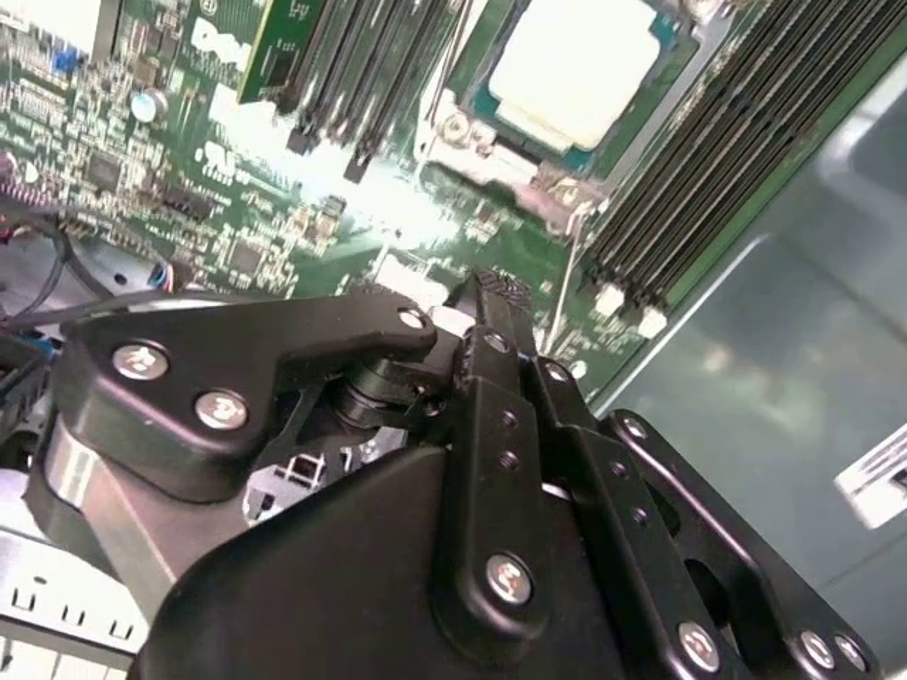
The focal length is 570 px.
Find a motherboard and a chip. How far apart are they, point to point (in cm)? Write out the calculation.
Motherboard: pixel (285, 148), depth ≈ 20.1 cm
Chip: pixel (102, 170), depth ≈ 20.7 cm
Gap across the image ≈ 7.1 cm
Depth gap = 20.7 - 20.1 = 0.6 cm
Straight-line distance = √(gap across the image² + depth gap²) = √(7.1² + 0.6²) = 7.1 cm
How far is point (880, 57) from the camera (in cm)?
17.8
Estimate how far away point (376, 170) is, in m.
0.20
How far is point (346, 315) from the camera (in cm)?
10.4
